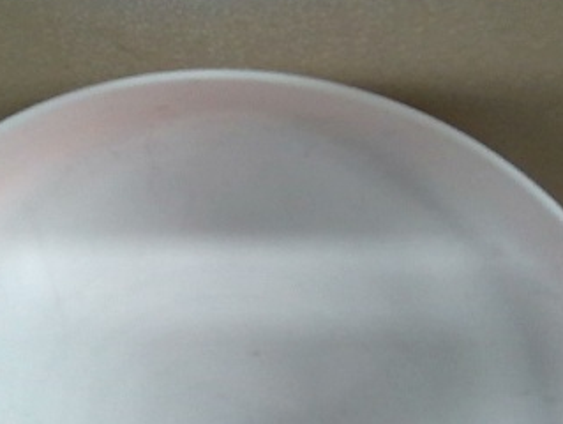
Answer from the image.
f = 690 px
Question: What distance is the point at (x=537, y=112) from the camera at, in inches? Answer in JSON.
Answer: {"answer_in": 5.5}

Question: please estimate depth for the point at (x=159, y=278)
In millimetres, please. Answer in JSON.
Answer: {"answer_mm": 150}

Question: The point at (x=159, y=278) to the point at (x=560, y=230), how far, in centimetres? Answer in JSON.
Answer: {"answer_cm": 8.2}

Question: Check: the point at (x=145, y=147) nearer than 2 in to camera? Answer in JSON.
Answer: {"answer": false}

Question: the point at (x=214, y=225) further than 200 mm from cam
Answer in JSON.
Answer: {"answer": false}

